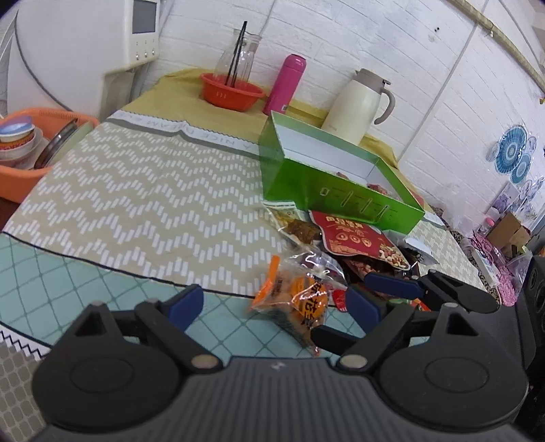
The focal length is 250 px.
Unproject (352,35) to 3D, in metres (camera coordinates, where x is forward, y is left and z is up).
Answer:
(0.610, -0.228, 0.605)

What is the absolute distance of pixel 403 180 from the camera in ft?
2.626

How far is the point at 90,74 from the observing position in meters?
0.391

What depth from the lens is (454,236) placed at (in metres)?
0.893

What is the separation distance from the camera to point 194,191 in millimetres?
299

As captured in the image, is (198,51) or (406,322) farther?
(198,51)

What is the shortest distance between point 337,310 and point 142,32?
72.6cm

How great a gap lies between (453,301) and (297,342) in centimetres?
14.2

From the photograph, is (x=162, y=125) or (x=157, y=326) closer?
(x=157, y=326)

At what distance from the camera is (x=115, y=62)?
1.290 ft

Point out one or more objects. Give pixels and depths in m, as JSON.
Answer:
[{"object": "pink bottle", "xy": [286, 85], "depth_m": 0.638}, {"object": "red nut pouch", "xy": [354, 238], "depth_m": 0.307}, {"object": "open green box", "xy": [306, 177], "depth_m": 0.330}, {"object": "red bowl", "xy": [231, 92], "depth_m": 0.549}, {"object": "orange snack packet", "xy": [299, 302], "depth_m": 0.198}, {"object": "cream jug", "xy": [357, 106], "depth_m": 0.672}]

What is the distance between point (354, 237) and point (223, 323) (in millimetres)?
191

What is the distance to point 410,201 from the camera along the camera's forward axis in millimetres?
444

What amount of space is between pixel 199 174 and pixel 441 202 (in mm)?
1205

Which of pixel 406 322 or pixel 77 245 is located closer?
pixel 406 322

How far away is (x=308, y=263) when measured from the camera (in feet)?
0.789

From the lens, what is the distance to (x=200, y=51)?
604 mm

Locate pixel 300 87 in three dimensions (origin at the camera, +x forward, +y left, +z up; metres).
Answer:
(0.726, -0.063, 0.447)
